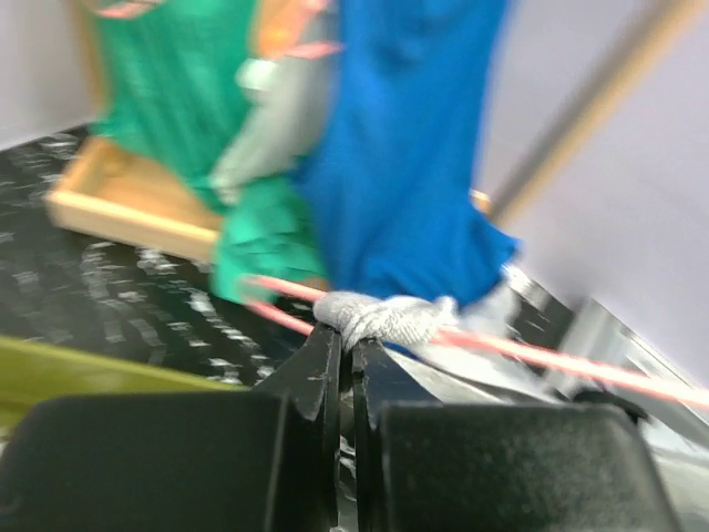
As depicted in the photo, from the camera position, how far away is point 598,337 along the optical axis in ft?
2.264

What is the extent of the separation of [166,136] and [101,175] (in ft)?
0.565

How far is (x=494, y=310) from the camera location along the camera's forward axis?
2.077 feet

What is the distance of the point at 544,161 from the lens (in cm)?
49.0

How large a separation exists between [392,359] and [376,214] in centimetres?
39.1

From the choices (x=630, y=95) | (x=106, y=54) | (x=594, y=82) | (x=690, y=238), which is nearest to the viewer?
(x=106, y=54)

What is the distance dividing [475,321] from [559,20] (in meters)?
0.406

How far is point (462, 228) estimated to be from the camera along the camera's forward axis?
0.566 m

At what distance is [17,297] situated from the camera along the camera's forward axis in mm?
477

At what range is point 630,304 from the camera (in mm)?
698

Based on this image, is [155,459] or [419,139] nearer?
[155,459]

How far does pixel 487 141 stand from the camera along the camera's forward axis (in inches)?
27.20

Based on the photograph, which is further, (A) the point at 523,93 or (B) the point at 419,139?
(A) the point at 523,93

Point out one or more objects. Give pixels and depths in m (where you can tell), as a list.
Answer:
- bunched grey strap [388,316]: 0.127 m
- hanger wire [576,360]

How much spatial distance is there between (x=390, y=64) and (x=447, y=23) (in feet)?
0.220

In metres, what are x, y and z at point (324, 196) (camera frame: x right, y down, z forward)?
(-0.030, -0.069, 0.404)

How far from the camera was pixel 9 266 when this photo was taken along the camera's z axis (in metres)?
0.493

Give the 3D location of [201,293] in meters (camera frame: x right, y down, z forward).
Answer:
(-0.195, 0.029, 0.543)
